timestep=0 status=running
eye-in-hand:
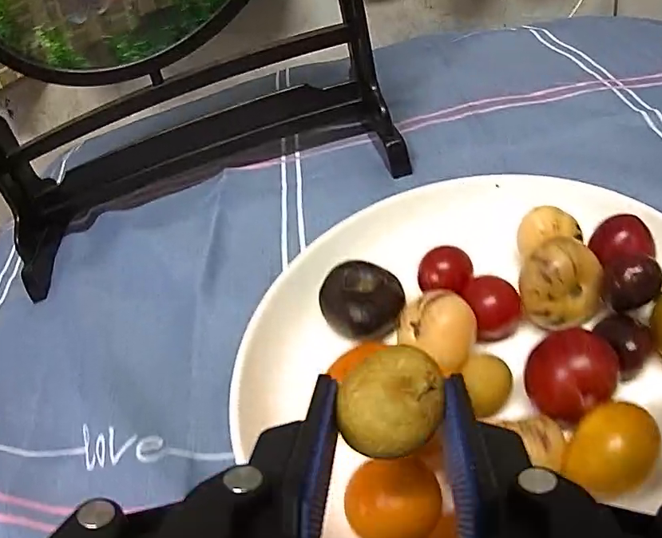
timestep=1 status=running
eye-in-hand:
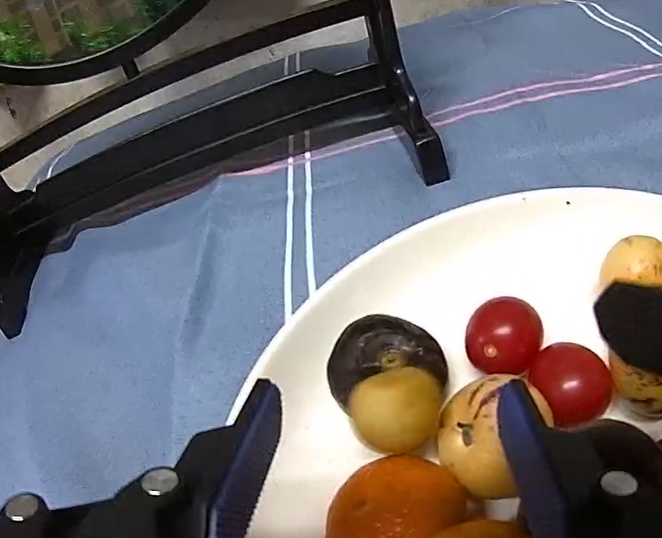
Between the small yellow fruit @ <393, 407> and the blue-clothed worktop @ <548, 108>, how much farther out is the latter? roughly 150 millimetres
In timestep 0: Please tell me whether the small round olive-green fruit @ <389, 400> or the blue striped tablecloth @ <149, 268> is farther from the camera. the blue striped tablecloth
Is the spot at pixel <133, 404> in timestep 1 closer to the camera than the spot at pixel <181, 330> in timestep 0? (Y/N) Y
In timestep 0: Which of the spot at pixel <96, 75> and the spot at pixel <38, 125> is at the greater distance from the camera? the spot at pixel <38, 125>
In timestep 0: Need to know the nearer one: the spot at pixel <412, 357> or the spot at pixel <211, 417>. the spot at pixel <412, 357>
